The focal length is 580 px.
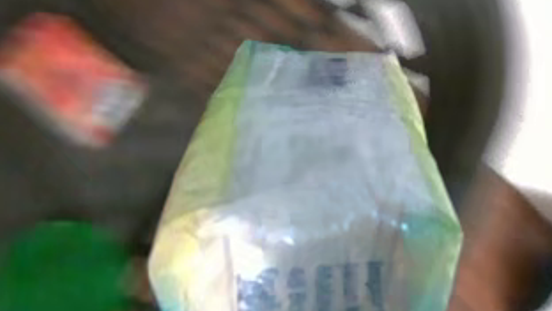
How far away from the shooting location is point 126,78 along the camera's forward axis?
1.323ft

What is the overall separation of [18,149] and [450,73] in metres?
0.271

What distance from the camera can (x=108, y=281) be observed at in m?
0.320

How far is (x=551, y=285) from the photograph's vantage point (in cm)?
59.3

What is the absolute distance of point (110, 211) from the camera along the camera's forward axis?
39.4 cm

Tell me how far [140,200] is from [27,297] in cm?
11.8

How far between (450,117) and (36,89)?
0.268 meters

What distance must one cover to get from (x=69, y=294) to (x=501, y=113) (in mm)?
231

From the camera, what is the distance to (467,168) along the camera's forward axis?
0.221 meters

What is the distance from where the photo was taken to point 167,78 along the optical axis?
0.418 m

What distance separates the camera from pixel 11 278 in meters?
0.298

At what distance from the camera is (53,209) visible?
37.7 centimetres

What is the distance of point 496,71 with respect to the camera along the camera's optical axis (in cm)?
23.0

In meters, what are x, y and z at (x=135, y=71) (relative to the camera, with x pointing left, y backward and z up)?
(0.097, -0.407, 0.058)

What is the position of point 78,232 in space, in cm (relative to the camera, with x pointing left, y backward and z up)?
(10.6, -31.9, -4.2)

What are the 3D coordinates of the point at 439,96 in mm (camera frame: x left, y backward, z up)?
(-70, -241, 25)
